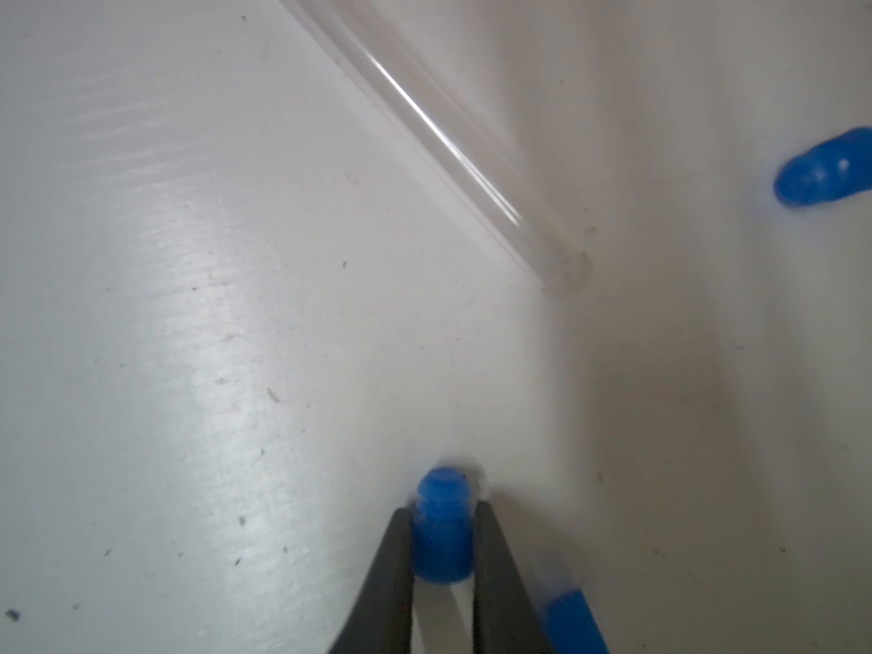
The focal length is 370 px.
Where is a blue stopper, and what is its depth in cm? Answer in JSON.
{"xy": [444, 491], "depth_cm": 9.0}
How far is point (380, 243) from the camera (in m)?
0.100
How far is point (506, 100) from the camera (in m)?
0.105
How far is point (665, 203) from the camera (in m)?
0.110
